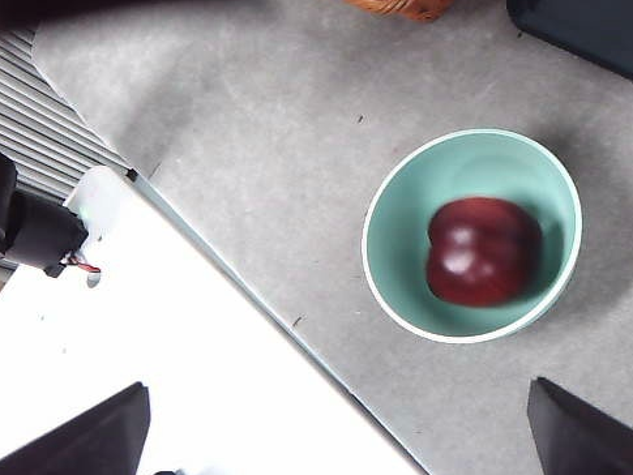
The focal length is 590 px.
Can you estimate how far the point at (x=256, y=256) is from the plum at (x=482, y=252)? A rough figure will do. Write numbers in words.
twenty centimetres
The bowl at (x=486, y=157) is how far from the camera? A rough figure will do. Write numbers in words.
thirty-four centimetres
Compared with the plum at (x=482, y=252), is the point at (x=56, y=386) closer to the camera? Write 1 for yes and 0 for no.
0
